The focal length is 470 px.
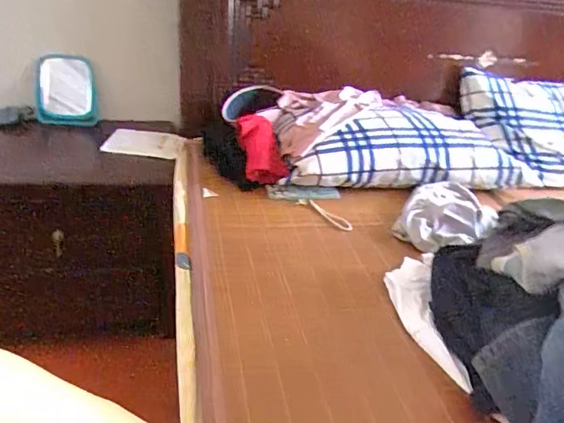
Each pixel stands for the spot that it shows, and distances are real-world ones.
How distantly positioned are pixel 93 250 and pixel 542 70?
5.297 feet

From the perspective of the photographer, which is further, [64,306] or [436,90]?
[436,90]

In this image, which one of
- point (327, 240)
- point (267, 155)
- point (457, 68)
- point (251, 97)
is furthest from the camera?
point (457, 68)

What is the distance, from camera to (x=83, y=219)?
3.386 ft

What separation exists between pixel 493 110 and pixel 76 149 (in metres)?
1.12

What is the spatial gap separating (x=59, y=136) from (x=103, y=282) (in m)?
0.42

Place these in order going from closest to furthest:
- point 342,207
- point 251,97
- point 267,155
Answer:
1. point 342,207
2. point 267,155
3. point 251,97

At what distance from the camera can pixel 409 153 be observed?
1.07m

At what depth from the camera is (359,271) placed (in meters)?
0.86

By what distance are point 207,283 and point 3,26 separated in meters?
0.83

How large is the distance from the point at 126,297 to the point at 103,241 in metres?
0.14

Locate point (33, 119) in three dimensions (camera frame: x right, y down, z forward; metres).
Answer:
(-0.652, -0.242, 1.223)

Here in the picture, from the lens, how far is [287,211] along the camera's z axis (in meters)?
1.00

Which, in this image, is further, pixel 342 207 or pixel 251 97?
pixel 251 97

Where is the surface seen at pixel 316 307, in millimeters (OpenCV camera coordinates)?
(58, 163, 788)

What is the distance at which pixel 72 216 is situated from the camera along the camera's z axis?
40.77 inches

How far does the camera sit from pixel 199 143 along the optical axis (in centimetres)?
118.1

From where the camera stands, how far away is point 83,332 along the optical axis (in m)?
1.05

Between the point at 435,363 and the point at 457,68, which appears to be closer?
the point at 435,363

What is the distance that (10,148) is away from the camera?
1242mm

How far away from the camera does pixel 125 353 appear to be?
106.2 cm

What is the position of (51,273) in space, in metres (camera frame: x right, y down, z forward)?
(-0.528, 0.141, 1.069)

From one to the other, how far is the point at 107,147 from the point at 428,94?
3.584 ft
